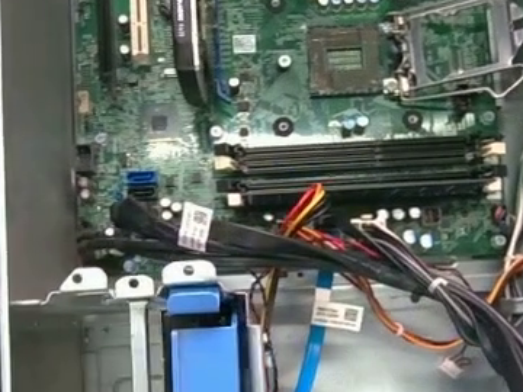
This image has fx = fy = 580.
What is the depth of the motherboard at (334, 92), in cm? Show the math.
Physical span: about 24.5 cm
Edge pixels: (76, 92), (504, 92)
Span in pixels = 504 - 76 = 428 px
Depth = focal length * physical span / span in pixels = 580 * 24.5 / 428 = 33.2 cm
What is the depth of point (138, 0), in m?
0.32
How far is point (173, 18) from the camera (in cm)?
26.6
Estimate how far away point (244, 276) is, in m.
0.28
